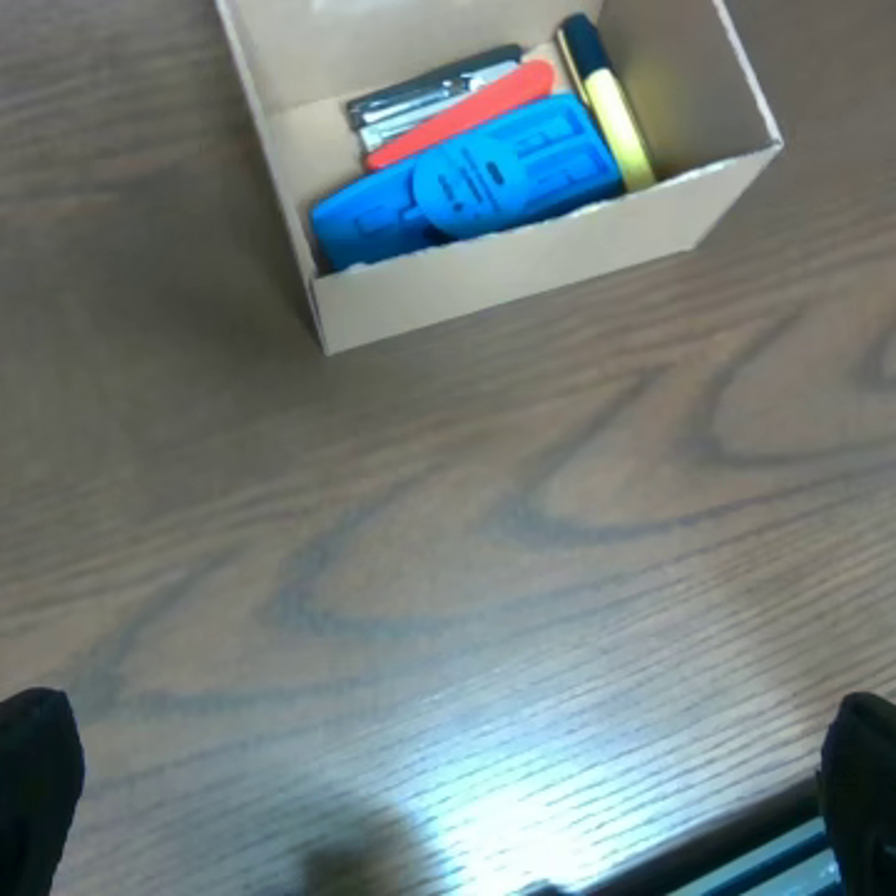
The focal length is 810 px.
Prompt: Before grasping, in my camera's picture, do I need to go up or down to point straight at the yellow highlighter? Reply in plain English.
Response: In the picture, up.

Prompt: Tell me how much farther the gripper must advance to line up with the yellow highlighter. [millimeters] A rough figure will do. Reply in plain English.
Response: The yellow highlighter is 372 mm ahead.

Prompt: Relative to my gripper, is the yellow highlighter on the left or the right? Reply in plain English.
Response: Easy: right.

